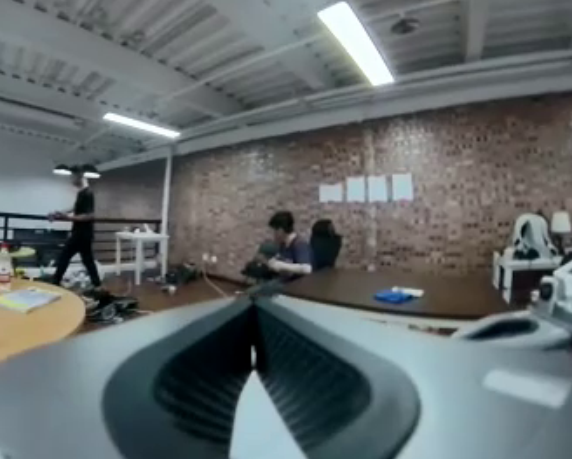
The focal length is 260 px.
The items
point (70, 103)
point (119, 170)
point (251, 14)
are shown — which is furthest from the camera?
point (119, 170)

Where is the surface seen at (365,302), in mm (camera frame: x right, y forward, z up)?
(377, 1275, -353)

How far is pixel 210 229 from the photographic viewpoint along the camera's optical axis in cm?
427.8

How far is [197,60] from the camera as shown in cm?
245.1

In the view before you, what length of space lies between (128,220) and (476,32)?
528.1cm

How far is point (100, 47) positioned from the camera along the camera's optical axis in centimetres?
176.9

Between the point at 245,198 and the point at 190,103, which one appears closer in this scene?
the point at 190,103

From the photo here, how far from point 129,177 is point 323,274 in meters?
4.446

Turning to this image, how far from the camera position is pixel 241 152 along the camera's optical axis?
154.95 inches

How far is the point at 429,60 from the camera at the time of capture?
98.36 inches

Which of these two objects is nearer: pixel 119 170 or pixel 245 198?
pixel 245 198

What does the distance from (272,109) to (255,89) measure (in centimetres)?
58.0

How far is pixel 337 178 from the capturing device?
322.3 cm

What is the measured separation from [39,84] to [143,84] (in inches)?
77.94

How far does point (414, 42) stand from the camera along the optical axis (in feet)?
7.183

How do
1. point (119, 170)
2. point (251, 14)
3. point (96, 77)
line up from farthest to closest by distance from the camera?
point (119, 170), point (96, 77), point (251, 14)

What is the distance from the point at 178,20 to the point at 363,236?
2996mm

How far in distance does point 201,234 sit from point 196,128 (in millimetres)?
1797

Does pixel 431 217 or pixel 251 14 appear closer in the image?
pixel 251 14

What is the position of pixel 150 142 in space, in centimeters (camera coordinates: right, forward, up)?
(-259.9, 445.0, 161.9)

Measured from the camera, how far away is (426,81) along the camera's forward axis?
2.291 meters

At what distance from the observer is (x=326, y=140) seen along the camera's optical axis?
128.31 inches

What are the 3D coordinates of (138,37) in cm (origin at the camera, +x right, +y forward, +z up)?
(-143.8, 189.6, 185.9)
